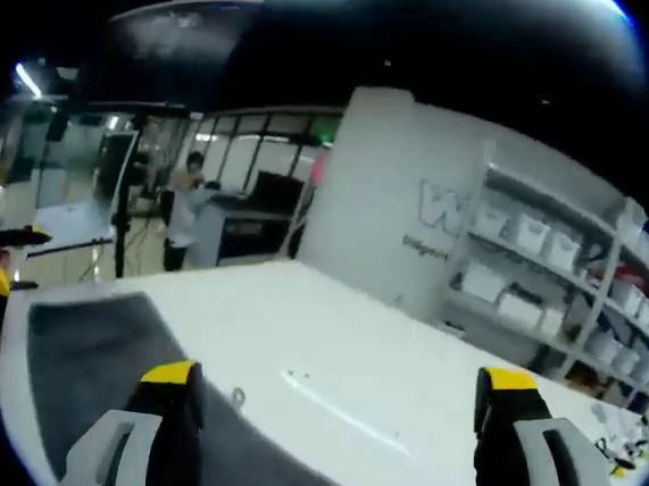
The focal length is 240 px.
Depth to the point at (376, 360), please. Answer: ~0.53 metres.
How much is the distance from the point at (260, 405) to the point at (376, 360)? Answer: ~0.32 metres.
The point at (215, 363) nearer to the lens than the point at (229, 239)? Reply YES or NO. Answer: YES.
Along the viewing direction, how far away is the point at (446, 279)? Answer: ~1.76 metres.
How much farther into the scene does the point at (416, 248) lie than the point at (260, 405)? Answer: ~2.14 metres.
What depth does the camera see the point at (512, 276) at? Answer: ~1.93 metres.
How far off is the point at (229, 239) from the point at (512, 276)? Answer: ~2.89 metres.
